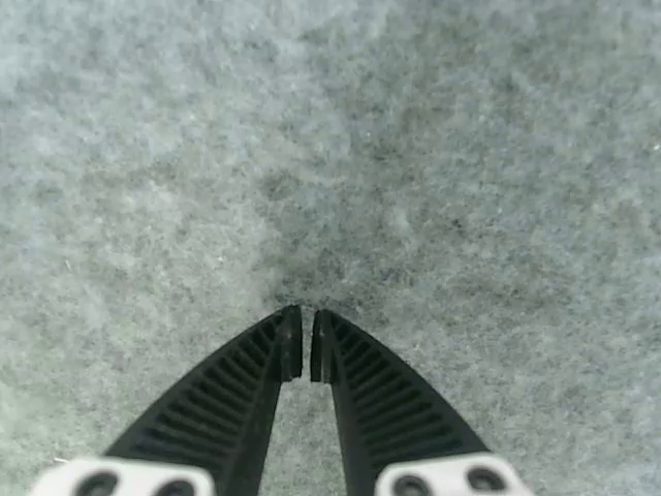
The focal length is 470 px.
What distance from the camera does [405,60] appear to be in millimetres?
110

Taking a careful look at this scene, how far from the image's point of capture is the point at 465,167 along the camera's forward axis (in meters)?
0.12

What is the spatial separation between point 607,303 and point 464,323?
1.48 inches

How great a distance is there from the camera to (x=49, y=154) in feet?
0.38

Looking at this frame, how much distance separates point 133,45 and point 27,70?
2.7 cm

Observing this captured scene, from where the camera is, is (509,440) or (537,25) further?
(509,440)

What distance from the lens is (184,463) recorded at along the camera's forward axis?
78mm

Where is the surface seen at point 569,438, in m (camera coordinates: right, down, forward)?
(0.070, 0.056, 0.134)

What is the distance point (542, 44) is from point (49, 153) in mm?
121

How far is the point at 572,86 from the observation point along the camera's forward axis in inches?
4.36

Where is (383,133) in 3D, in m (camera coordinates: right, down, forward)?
(0.014, -0.027, 0.114)

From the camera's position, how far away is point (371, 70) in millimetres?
110

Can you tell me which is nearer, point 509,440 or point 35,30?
point 35,30

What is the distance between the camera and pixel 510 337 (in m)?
0.13

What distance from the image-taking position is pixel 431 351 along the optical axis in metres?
0.13

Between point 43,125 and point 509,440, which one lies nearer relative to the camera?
point 43,125

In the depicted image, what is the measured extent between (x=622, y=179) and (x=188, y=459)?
11.5 cm

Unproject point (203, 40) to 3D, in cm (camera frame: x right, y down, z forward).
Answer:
(-2.8, -4.7, 10.9)

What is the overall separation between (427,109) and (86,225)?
3.57 inches

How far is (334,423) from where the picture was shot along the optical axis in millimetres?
134

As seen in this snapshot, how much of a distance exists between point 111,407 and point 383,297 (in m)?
0.08
